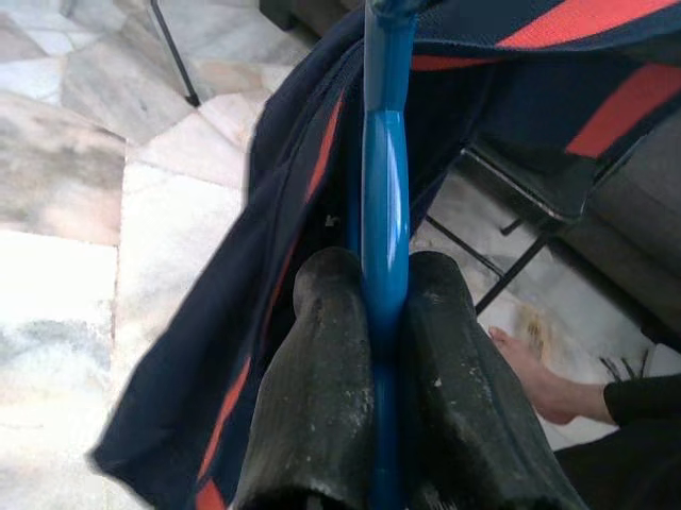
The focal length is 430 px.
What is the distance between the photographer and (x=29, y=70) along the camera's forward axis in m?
0.917

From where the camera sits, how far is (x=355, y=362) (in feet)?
0.202

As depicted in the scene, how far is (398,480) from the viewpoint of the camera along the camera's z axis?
0.068m

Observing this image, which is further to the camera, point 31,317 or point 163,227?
point 163,227

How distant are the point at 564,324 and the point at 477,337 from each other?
1.181m

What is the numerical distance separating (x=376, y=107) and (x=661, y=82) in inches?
3.94

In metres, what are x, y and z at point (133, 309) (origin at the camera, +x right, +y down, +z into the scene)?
(-0.361, 0.086, 0.738)

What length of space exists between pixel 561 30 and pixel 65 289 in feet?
2.667

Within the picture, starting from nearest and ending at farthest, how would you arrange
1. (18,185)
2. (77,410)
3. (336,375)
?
(336,375) → (77,410) → (18,185)

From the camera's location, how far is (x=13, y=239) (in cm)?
72.5

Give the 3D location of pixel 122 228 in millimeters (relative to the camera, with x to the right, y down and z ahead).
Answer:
(-413, -60, 803)

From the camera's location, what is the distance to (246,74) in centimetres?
114.4

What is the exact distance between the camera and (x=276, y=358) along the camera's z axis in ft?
0.216

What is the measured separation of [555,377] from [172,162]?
0.864 m

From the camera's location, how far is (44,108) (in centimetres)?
87.9

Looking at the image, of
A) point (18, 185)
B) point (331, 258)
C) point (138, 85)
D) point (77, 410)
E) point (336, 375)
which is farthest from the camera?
point (138, 85)

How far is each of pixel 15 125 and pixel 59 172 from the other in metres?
0.143

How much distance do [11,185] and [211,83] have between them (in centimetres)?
52.1

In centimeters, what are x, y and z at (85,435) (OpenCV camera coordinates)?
(-38.0, 26.1, 62.9)

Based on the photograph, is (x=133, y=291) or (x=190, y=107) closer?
(x=133, y=291)

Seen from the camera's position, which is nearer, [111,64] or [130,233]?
[130,233]

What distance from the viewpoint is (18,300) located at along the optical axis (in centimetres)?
68.1

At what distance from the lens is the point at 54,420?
2.046ft
